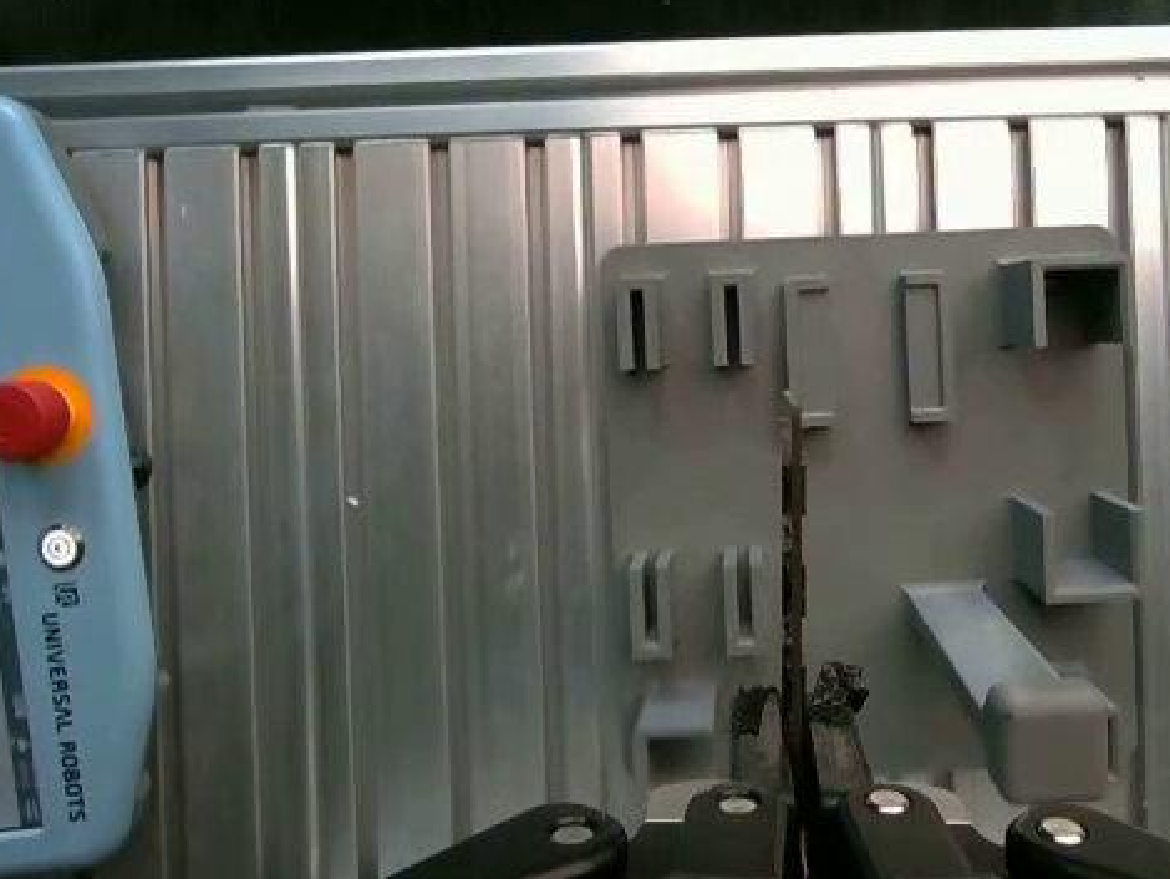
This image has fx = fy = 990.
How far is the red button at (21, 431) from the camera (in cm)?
35.1
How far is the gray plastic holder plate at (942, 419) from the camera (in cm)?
39.6
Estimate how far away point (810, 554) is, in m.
0.40
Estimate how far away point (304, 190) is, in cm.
40.4
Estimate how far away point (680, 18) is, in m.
1.21
